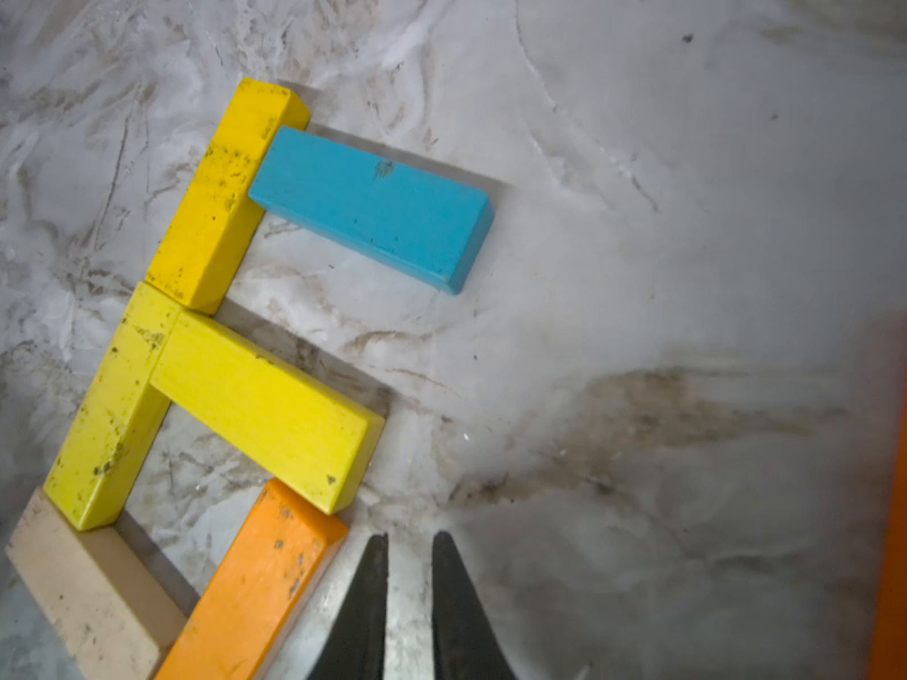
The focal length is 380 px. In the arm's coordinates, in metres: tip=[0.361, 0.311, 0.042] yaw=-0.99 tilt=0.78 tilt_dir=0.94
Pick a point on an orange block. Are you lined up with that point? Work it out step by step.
Orange block: at (288, 542)
Spot straight below the gripper: (438, 535)
Error right in the picture ≈ -0.044 m
Error up in the picture ≈ -0.003 m
Picture right, in the arm's axes = (cos(yaw), sin(yaw)) = (cos(-0.99), sin(-0.99)) = (0.549, -0.836)
Picture up, in the arm's axes = (-sin(yaw), cos(yaw)) = (0.836, 0.549)
Move = error right · picture right + error up · picture up = -0.044 · (0.549, -0.836) + (-0.003) · (0.836, 0.549) = (-0.027, 0.035) m
New position = tip + move = (0.361, 0.311) + (-0.027, 0.035) = (0.334, 0.346) m
Length of the move = √((-0.027)² + 0.035²) = 0.044 m
Lined up (within 0.02 m)? 0.044 ≥ 0.02, so no
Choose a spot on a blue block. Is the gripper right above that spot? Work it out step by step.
Blue block: at (416, 220)
Spot straight below the gripper: (438, 535)
Error right in the picture ≈ -0.001 m
Error up in the picture ≈ 0.088 m
Picture right, in the arm's axes = (cos(yaw), sin(yaw)) = (cos(-0.99), sin(-0.99)) = (0.549, -0.836)
Picture up, in the arm's axes = (-sin(yaw), cos(yaw)) = (0.836, 0.549)
Move = error right · picture right + error up · picture up = -0.001 · (0.549, -0.836) + 0.088 · (0.836, 0.549) = (0.073, 0.049) m
New position = tip + move = (0.361, 0.311) + (0.073, 0.049) = (0.434, 0.360) m
Length of the move = √(0.073² + 0.049²) = 0.088 m
Lined up (within 0.02 m)? 0.088 ≥ 0.02, so no
